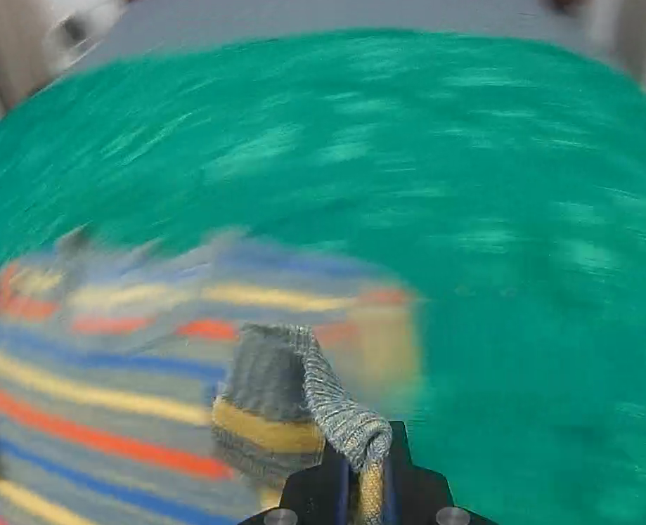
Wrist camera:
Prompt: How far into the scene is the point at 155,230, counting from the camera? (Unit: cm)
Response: Around 35.5 cm

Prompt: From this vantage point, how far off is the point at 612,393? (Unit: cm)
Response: Around 19.0 cm

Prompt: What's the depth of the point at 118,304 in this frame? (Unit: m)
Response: Around 0.295 m

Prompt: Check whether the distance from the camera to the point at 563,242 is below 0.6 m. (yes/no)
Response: Yes

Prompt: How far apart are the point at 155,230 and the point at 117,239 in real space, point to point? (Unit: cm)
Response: Around 4.0 cm

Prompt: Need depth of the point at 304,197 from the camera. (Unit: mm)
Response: Around 358 mm

